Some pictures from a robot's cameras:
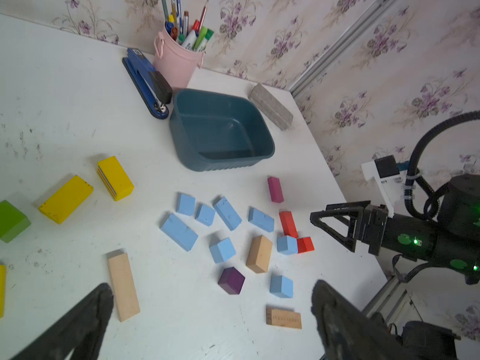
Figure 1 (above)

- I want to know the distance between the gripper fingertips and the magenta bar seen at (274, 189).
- 17.3 inches
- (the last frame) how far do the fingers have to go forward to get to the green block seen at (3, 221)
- 4.6 inches
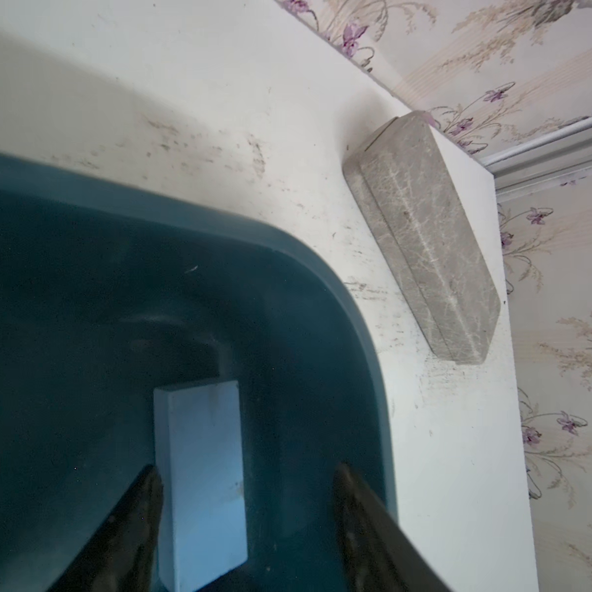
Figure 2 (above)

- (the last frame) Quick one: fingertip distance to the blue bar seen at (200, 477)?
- 1.1 inches
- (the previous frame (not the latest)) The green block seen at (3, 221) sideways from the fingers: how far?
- left: 9.2 inches
